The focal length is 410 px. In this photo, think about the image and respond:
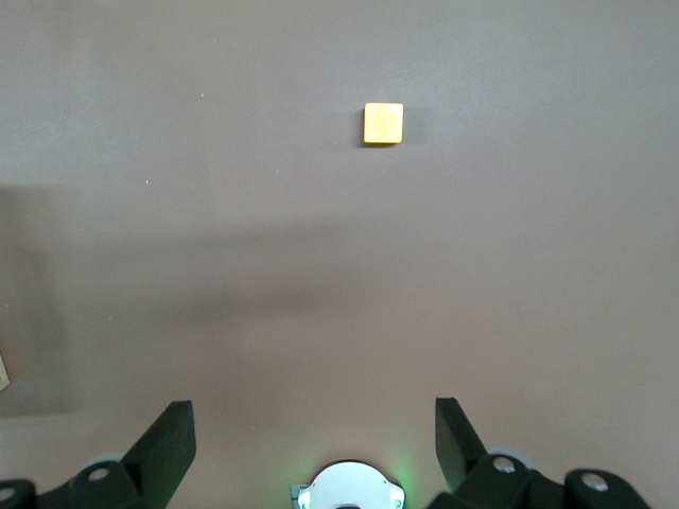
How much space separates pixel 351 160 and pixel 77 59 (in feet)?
1.35

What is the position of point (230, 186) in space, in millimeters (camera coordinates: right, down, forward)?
(-166, -104, 610)

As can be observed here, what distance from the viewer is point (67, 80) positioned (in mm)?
583

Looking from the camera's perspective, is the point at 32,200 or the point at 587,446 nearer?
the point at 32,200

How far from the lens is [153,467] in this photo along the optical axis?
0.12 m

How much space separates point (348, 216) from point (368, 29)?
0.26 m

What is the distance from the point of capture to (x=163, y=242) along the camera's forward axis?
63.4cm

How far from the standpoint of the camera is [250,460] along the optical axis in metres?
0.72

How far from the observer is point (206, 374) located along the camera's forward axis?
0.69 meters

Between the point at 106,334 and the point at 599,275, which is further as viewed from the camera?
the point at 106,334

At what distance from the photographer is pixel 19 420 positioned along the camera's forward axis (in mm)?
720

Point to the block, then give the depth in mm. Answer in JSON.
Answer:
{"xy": [384, 122], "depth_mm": 541}

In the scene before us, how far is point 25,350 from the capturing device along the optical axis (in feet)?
2.25

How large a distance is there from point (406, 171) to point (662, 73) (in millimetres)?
365

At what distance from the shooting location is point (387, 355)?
0.67 m

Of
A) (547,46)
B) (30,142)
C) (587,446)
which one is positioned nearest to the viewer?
(547,46)

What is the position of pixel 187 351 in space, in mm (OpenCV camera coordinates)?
(-256, 158, 677)

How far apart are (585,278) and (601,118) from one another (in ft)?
0.77
